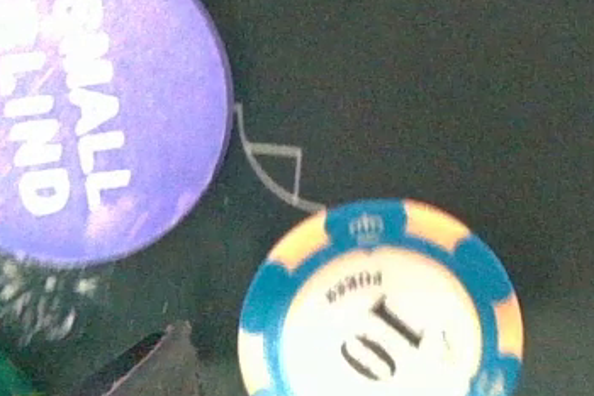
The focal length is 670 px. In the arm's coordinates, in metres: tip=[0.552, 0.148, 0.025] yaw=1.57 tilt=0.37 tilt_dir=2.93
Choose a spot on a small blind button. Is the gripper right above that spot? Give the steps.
Small blind button: at (58, 96)
Going straight down, the gripper lands at: (411, 362)
Gap right in the image ≈ -0.048 m
Gap up in the image ≈ 0.039 m
Image right, in the arm's axes = (cos(yaw), sin(yaw)) = (cos(1.57), sin(1.57)) = (0.001, 1.000)
Image up, in the arm's axes = (-sin(yaw), cos(yaw)) = (-1.000, 0.001)
Move = gap right × image right + gap up × image up = -0.048 × (0.001, 1.000) + 0.039 × (-1.000, 0.001) = (-0.039, -0.048) m
Target = tip + move = (0.552, 0.148) + (-0.039, -0.048) = (0.513, 0.100) m
Distance to move = √((-0.039)² + (-0.048)²) = 0.062 m
Lined up (within 0.02 m)? 0.062 ≥ 0.02, so no
